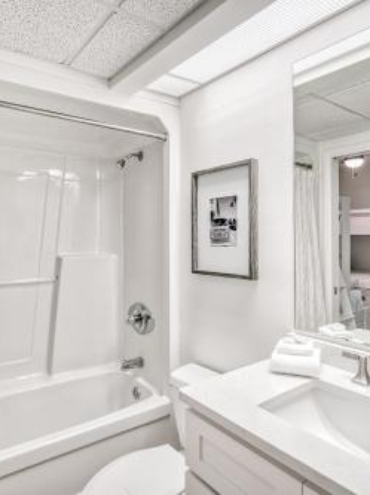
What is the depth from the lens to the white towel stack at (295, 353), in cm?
131.6
